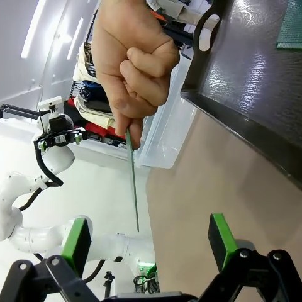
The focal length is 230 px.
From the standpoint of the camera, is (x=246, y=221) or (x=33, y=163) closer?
(x=246, y=221)

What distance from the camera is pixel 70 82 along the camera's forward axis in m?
5.495

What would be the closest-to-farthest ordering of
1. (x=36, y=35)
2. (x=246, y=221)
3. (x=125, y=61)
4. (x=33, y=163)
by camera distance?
(x=125, y=61), (x=246, y=221), (x=33, y=163), (x=36, y=35)

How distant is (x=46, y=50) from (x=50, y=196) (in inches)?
109.69

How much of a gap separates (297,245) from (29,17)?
334.1 centimetres

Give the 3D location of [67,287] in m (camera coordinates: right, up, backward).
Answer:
(-0.034, -0.056, -0.077)

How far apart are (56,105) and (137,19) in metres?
0.503

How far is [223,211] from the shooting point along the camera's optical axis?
33.5cm

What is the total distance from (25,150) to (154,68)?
1.842 meters

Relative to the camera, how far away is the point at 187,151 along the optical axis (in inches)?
22.52

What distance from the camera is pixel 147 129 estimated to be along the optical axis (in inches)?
28.64

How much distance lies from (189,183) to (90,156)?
1538 millimetres

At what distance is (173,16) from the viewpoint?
2.626m

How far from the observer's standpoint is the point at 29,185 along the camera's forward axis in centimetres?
77.3

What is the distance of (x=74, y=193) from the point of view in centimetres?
191.1

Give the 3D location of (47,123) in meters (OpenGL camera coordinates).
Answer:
(-0.317, 0.087, -0.640)

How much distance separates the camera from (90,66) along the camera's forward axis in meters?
1.712

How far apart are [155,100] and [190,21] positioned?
118.50 inches

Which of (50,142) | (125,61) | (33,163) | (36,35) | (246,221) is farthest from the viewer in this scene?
(36,35)

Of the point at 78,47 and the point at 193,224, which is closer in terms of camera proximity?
the point at 193,224

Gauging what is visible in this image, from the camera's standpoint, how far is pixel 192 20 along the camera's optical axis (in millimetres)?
2665

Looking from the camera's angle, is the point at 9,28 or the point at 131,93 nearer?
the point at 131,93

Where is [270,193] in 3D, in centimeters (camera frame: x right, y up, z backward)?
(14.6, -5.1, -24.6)
